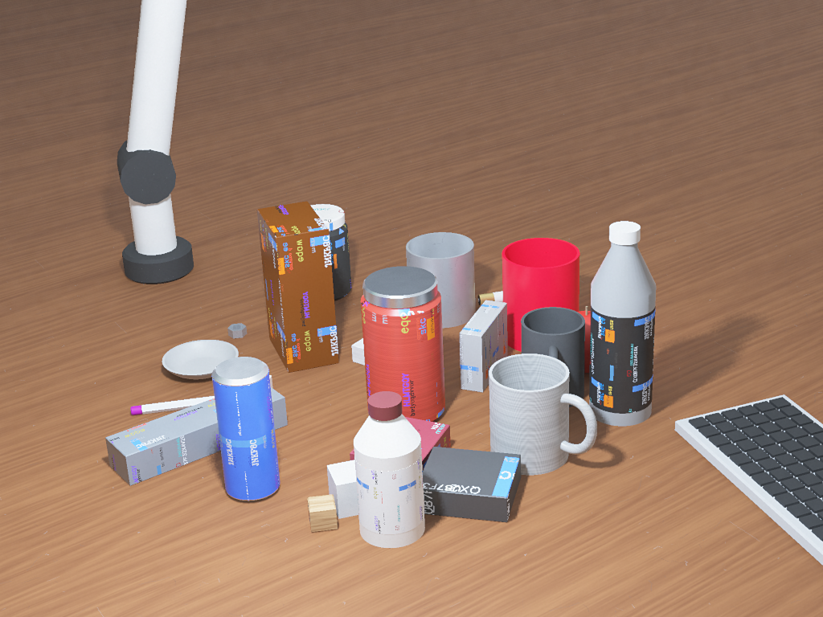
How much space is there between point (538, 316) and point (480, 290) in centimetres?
26.2

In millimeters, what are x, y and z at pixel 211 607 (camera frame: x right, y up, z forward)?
(-171, -256, 1183)

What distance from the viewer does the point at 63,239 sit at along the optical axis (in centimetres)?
194.9

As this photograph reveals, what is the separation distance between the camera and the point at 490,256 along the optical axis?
6.000 feet

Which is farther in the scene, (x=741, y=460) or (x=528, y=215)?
(x=528, y=215)

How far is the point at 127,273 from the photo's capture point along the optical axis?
1.805 meters

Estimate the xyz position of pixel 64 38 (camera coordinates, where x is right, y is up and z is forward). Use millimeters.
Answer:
(-748, 584, 2981)

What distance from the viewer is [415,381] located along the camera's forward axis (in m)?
1.408

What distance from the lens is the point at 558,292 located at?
5.063ft

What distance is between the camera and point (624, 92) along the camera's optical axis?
8.049 ft

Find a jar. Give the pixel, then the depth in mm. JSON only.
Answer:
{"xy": [404, 339], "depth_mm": 1385}

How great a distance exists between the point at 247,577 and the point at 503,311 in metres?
0.462

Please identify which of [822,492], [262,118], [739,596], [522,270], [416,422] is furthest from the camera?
[262,118]

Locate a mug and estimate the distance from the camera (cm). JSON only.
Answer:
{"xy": [535, 412], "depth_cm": 131.8}

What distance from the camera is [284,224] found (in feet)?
4.984

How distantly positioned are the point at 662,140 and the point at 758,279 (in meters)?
0.537

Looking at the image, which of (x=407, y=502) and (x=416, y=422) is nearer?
(x=407, y=502)

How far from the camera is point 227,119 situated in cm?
241.5

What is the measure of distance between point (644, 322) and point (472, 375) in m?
0.211
